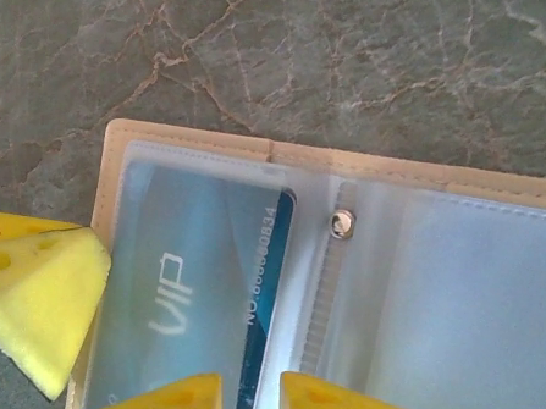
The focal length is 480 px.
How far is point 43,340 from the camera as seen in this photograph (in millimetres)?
106

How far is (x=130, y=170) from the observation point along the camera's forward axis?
14.0 cm

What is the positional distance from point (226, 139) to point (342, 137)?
0.03m

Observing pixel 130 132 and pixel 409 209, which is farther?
pixel 130 132

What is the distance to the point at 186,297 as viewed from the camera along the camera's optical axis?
12.1cm

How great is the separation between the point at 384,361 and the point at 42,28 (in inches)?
6.92

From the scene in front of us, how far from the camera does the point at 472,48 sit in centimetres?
9.6

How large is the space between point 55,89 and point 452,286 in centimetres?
15.6

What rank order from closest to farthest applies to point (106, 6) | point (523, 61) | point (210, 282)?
point (523, 61), point (210, 282), point (106, 6)

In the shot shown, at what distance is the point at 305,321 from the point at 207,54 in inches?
3.11

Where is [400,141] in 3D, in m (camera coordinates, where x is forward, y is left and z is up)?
(0.103, -0.027, 0.013)

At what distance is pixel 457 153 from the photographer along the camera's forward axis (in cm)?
9.7

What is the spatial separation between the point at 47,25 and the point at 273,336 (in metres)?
0.15

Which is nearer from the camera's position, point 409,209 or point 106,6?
point 409,209

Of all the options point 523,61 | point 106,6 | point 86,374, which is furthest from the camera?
point 106,6

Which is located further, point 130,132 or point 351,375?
point 130,132

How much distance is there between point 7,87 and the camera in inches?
7.75

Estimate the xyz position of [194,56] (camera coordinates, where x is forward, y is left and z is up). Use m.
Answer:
(0.138, 0.023, 0.043)

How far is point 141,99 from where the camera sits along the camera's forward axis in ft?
0.49

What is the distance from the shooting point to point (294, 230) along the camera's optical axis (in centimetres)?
10.9

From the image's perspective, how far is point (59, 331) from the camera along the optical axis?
0.11 metres

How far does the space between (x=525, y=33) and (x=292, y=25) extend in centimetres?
5.3

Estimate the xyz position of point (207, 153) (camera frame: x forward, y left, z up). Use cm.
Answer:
(12.8, 1.8, 1.4)
